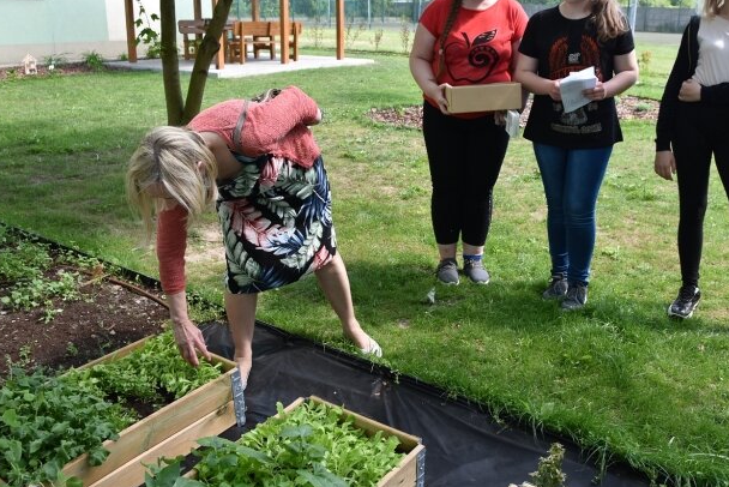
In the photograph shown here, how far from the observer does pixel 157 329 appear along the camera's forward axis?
3.27 m

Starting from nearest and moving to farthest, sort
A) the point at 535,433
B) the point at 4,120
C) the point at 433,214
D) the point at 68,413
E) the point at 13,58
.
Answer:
1. the point at 68,413
2. the point at 535,433
3. the point at 433,214
4. the point at 4,120
5. the point at 13,58

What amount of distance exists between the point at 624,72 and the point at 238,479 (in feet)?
7.66

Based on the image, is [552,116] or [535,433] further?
[552,116]

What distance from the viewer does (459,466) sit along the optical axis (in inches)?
91.2

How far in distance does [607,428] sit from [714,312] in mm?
1316

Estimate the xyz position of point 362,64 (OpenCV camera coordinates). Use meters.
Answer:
(-0.03, -4.16, 15.91)

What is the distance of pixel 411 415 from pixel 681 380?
44.2 inches

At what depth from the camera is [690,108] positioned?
2892 millimetres

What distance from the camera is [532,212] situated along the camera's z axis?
499 cm

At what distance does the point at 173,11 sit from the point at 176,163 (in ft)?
7.71

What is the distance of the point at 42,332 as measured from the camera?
3.19m

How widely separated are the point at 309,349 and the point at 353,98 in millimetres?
7672

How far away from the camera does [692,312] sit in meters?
3.27

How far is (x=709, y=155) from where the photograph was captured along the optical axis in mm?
2932

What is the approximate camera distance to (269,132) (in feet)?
7.54

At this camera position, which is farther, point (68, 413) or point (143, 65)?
point (143, 65)

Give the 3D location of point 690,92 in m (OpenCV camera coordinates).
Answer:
(1.37, -0.63, 2.82)

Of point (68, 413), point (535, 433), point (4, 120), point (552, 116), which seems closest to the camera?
point (68, 413)

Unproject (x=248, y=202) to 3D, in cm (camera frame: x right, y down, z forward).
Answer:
(-42, -15, 249)

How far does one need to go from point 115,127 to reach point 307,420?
22.2 feet

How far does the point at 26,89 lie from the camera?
11.2 meters

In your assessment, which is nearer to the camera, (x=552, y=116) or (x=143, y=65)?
(x=552, y=116)
